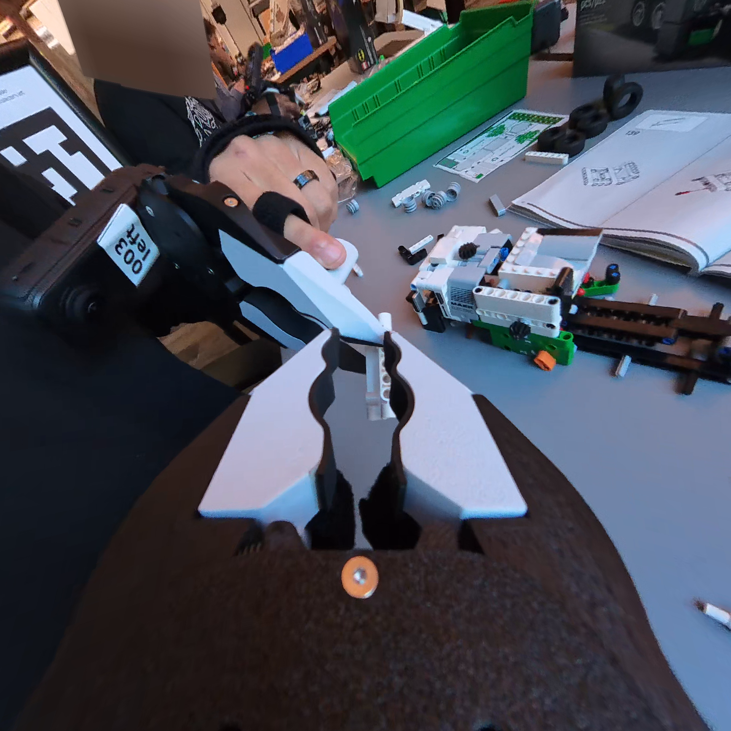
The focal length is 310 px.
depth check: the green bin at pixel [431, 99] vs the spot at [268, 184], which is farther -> the green bin at pixel [431, 99]
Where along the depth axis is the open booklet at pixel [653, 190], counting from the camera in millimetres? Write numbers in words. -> two hundred sixty-seven millimetres
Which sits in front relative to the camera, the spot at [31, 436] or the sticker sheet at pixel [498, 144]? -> the spot at [31, 436]
